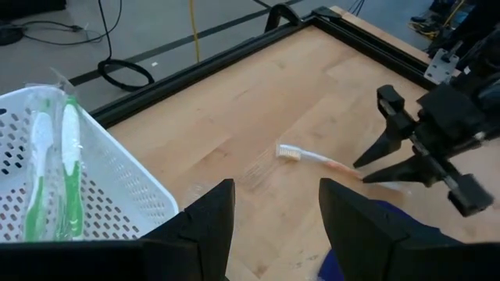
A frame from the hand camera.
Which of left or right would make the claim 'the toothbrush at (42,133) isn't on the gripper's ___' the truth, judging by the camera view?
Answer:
right
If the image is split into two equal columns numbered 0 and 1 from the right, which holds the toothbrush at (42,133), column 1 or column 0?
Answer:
column 1
